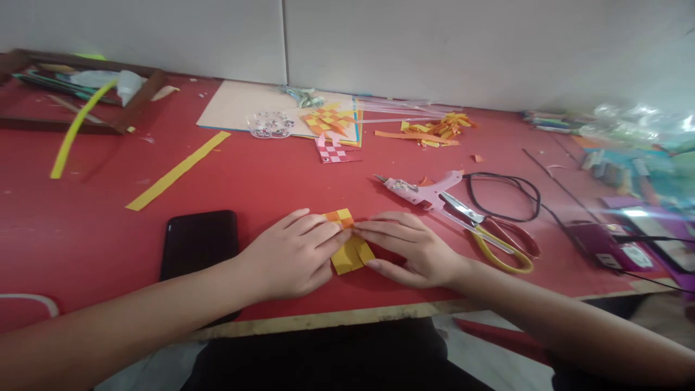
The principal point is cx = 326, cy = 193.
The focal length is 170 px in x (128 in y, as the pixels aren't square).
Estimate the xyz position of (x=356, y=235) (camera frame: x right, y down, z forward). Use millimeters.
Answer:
(42, 78, 241)

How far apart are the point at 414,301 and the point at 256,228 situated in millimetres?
239

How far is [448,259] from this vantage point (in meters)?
0.197

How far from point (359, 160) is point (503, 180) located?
314 millimetres

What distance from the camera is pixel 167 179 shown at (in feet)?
0.819

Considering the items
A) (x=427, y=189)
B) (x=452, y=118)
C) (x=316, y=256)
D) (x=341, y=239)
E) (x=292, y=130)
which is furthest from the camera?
(x=452, y=118)

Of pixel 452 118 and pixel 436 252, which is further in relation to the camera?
pixel 452 118

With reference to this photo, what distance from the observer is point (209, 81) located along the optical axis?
0.373m

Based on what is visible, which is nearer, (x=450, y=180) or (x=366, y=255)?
(x=366, y=255)

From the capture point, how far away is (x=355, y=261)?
224 millimetres

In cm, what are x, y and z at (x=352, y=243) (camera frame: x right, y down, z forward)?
(3.7, 9.2, 23.8)

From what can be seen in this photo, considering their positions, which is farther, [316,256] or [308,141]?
[308,141]

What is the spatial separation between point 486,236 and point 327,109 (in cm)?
43.2

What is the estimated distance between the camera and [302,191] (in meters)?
0.270

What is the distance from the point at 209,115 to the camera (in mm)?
319

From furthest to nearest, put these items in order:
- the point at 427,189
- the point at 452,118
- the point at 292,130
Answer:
the point at 452,118 > the point at 292,130 > the point at 427,189

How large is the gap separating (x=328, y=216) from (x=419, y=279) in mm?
144

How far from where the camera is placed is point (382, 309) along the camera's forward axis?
208mm

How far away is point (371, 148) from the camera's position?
1.127 feet

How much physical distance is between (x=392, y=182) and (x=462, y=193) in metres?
0.161

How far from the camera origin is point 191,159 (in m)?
0.272

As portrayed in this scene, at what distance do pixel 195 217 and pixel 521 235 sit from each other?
503mm

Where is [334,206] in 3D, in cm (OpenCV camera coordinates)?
(1.3, 2.6, 26.4)
